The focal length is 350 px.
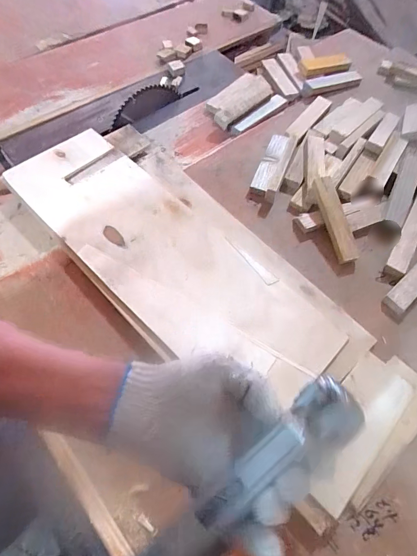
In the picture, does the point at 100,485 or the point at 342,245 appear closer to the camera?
the point at 100,485

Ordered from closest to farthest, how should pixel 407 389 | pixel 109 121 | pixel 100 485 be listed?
1. pixel 100 485
2. pixel 407 389
3. pixel 109 121

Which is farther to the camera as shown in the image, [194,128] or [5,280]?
[194,128]

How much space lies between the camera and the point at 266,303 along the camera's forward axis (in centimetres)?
53.7

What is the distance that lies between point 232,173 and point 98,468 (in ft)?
1.742

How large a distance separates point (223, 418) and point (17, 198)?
23.12 inches

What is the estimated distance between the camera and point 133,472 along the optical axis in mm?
442

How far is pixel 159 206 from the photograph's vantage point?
0.616m

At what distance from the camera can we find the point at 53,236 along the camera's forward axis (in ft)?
2.037

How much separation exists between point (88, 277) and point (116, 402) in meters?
0.323

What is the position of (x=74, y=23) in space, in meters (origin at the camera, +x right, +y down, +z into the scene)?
(-0.366, -0.700, 0.941)

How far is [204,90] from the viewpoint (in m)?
0.826

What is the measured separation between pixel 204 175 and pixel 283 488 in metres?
0.564

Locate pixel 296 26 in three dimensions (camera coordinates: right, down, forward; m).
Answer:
(0.538, -1.550, 2.062)

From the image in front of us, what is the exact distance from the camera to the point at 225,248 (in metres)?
0.577

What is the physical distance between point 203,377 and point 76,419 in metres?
0.104

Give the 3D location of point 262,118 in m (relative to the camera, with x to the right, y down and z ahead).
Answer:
(0.119, -0.353, 0.752)

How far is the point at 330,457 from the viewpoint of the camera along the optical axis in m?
0.266

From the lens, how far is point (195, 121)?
765mm

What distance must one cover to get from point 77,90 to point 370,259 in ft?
2.450

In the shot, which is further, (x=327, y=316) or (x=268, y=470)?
(x=327, y=316)

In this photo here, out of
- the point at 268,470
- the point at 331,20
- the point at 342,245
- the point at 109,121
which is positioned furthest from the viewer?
the point at 331,20

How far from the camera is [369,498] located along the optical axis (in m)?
0.427
